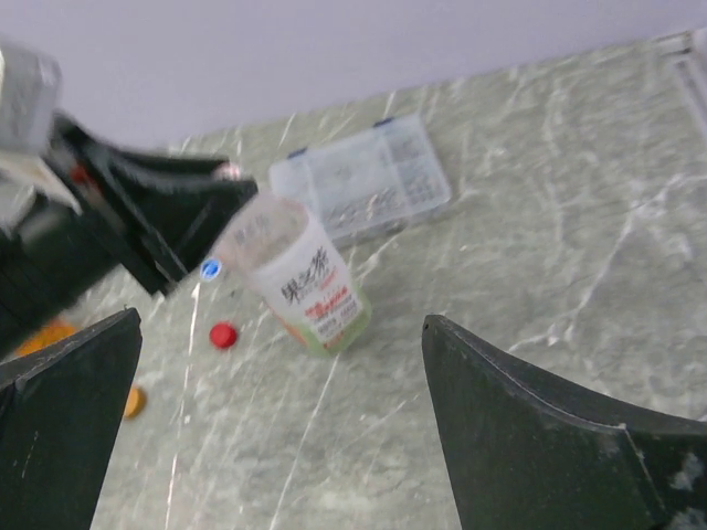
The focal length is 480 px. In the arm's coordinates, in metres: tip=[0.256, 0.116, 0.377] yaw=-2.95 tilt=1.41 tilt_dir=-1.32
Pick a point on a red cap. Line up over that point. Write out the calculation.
Red cap: pixel (221, 331)
Going straight down, the gripper lands at: (426, 469)
Error right in the image: about -0.218 m
Error up in the image: about 0.162 m
Image right, in the arm's axes = (cos(yaw), sin(yaw)) = (cos(-2.95), sin(-2.95)) = (-0.982, -0.190)
Image up, in the arm's axes = (-sin(yaw), cos(yaw)) = (0.190, -0.982)
Move = error right * image right + error up * image up = -0.218 * (-0.982, -0.190) + 0.162 * (0.190, -0.982) = (0.245, -0.118) m
Target = tip + move = (0.256, 0.116) + (0.245, -0.118) = (0.501, -0.002) m
Distance to move = sqrt(0.245^2 + (-0.118)^2) = 0.272 m
Lined up before moving (within 0.02 m)? 0.272 >= 0.02, so no
